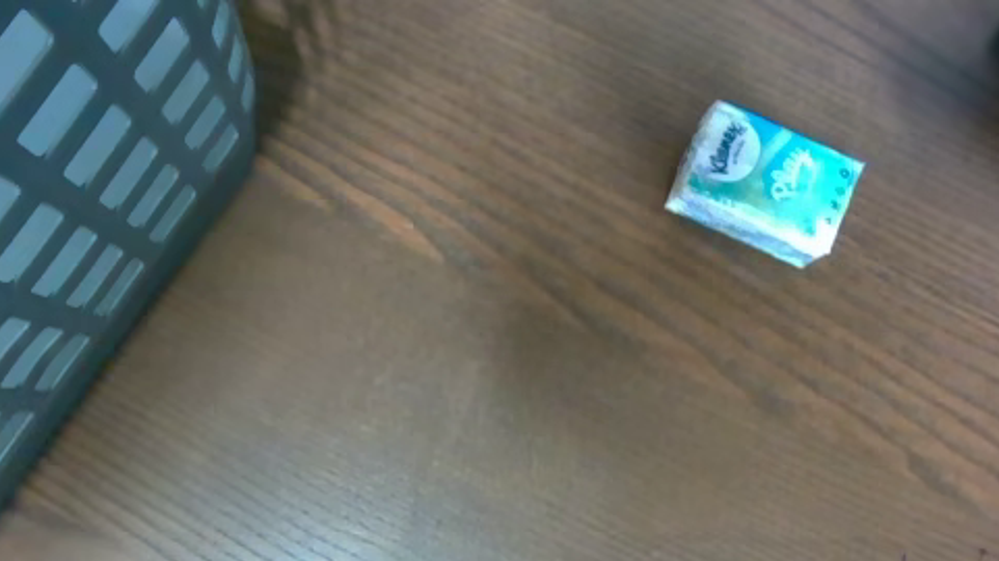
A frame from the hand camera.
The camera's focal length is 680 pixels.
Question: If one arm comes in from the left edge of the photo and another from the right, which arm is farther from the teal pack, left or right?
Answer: Left

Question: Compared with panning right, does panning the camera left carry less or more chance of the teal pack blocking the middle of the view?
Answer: Less

